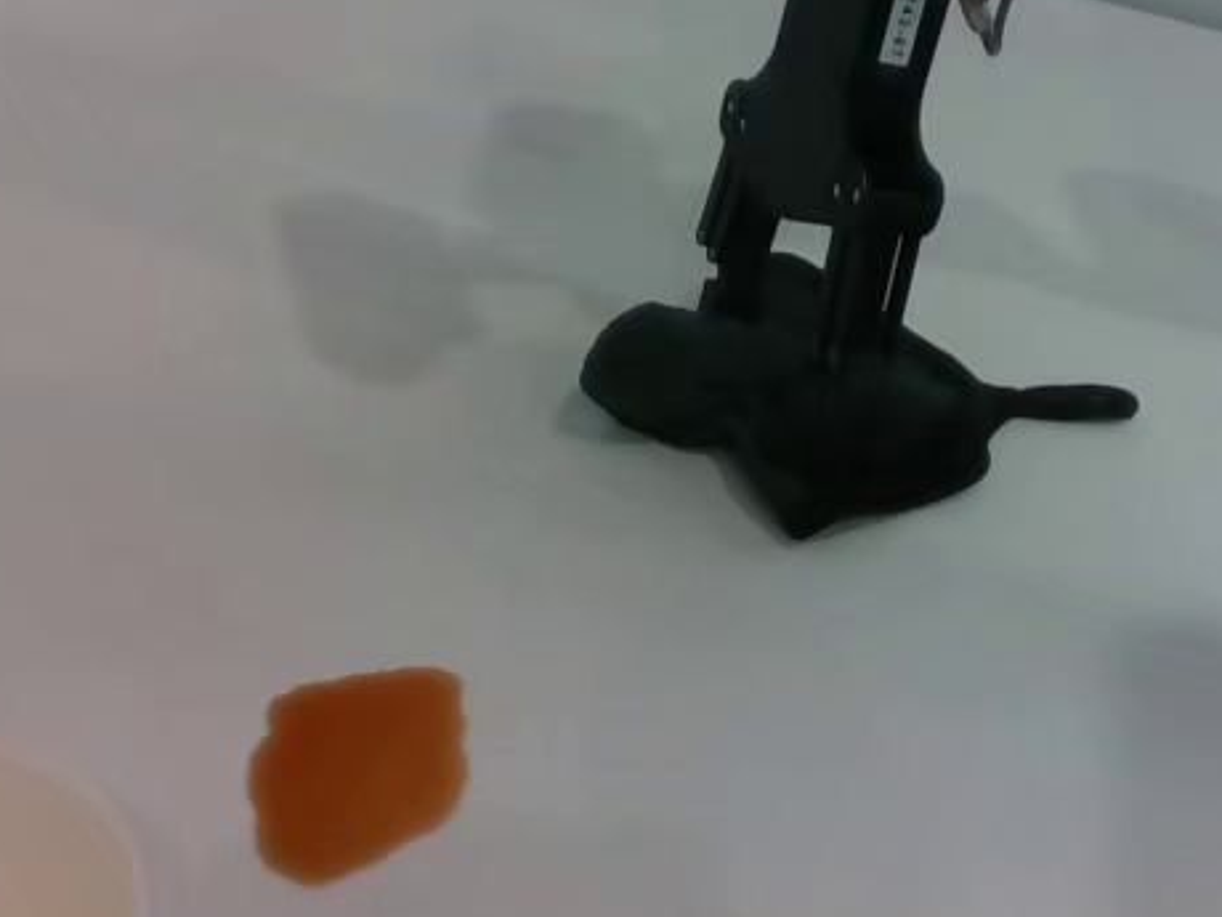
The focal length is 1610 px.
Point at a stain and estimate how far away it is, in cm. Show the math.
Pixel: (362, 766)
Edges: (251, 794), (466, 758)
Apparent size = √((466 - 251)² + (794 - 758)²) = 218 px
Actual size ≈ 4.4 cm
Depth = focal length · actual size / apparent size = 1610 · 4.4 / 218 = 32.5 cm
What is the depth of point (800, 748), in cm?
37.9
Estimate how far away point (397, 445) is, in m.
0.44
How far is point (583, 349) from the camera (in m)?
0.50
